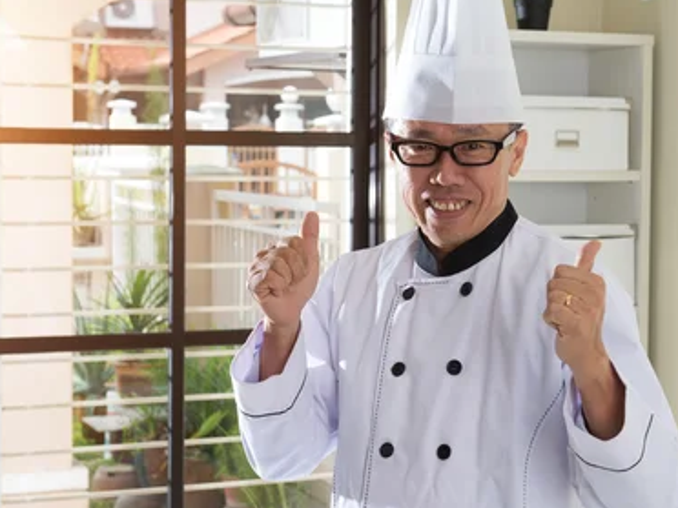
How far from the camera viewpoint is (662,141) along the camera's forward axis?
2677 mm

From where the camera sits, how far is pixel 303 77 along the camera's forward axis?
3.03m

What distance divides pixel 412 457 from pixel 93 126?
1.55m

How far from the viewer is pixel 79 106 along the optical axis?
125 inches

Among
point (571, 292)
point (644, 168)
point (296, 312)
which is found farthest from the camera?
point (644, 168)

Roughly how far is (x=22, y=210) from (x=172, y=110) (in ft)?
2.57

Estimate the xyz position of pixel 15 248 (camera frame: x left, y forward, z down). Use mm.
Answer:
(932, 3410, -17)

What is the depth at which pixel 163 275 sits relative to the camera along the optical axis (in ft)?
9.71

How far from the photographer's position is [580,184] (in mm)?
2932

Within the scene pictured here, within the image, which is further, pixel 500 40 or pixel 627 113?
pixel 627 113

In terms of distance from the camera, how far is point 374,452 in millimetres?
1626

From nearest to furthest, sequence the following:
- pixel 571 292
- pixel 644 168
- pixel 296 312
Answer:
1. pixel 571 292
2. pixel 296 312
3. pixel 644 168

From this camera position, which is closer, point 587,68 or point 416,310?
point 416,310

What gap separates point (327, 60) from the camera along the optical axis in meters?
3.01

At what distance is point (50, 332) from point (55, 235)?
280mm

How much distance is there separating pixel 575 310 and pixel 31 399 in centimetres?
229

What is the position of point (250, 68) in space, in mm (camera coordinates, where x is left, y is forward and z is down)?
(230, 3031, -485)

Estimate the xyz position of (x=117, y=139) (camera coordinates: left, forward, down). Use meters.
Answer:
(0.53, 2.81, -0.28)

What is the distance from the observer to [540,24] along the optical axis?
2.71 m

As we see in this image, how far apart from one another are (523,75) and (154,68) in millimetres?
992

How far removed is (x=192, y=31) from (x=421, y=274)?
163cm

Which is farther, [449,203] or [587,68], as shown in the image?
[587,68]

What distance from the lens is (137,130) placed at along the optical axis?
2.84 metres
